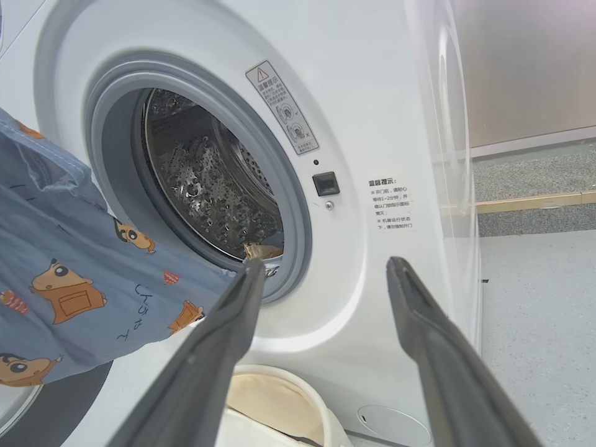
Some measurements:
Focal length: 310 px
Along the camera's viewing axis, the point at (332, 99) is 9.0 in out.
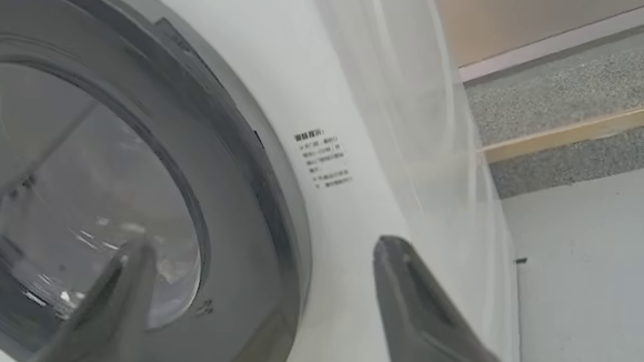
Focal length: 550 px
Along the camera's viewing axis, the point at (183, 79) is 13.8 in out.
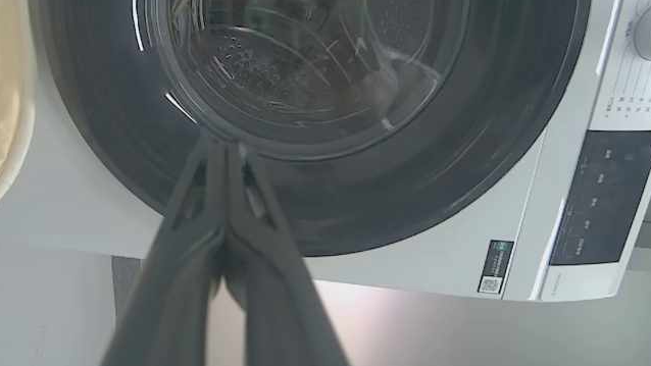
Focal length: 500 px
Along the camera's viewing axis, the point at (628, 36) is 16.1 in out.
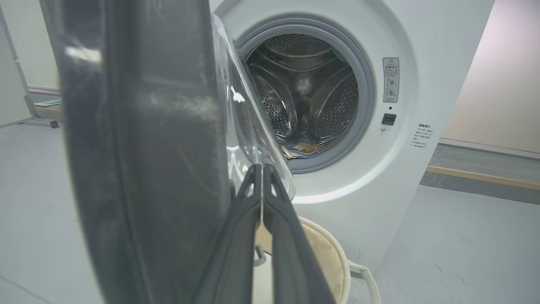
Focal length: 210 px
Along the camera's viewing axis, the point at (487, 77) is 43.0 in out.
